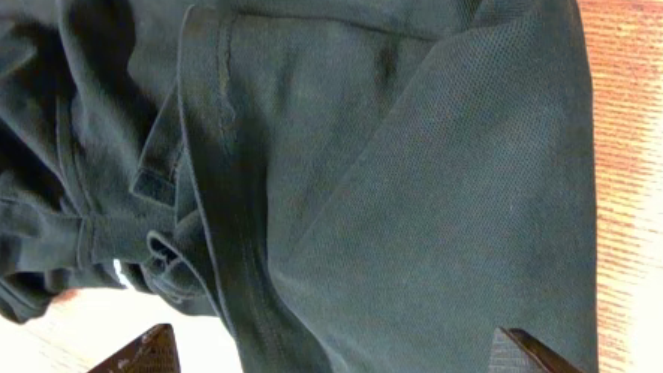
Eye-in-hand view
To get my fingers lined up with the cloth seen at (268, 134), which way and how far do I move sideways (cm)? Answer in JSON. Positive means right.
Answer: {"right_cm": -2.9}
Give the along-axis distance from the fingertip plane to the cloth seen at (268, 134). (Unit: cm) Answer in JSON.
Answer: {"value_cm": 9.7}
